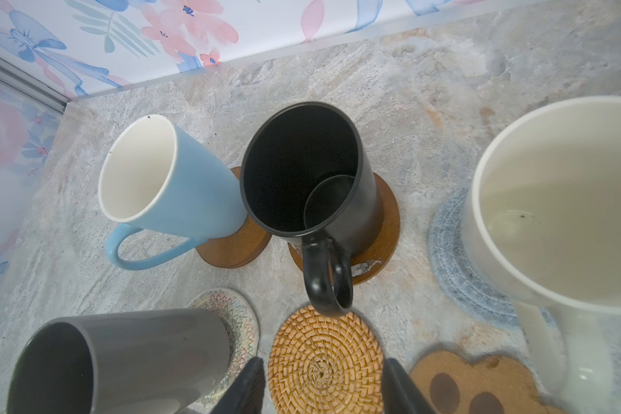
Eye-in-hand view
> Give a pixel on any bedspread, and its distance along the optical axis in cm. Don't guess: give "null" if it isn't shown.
null
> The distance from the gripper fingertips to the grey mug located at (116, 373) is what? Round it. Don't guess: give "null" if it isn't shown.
13 cm
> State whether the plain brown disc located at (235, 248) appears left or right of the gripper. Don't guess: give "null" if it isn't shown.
Left
